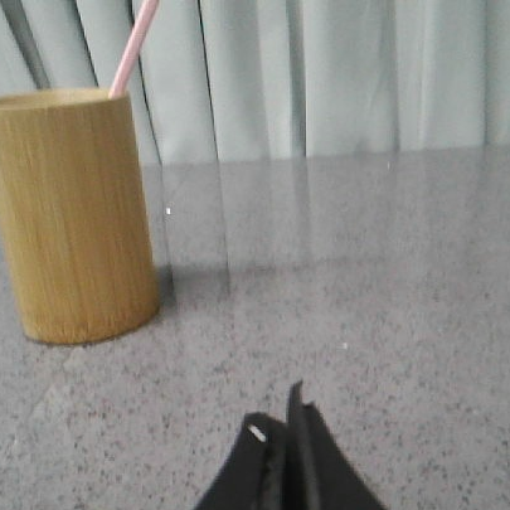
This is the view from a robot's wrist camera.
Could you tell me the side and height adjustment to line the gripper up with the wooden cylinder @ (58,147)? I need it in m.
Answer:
left by 0.109; up by 0.028
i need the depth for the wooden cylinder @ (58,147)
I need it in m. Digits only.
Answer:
0.305
